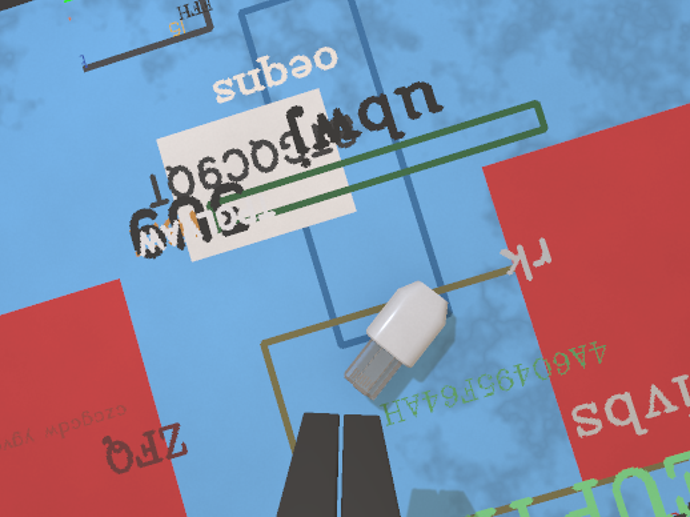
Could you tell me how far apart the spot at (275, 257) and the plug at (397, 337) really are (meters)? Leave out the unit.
0.048
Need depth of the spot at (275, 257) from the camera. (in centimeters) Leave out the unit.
16.1
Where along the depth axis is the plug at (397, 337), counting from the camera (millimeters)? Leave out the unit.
148
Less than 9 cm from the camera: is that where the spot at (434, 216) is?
No.
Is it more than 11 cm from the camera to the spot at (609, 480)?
Yes.
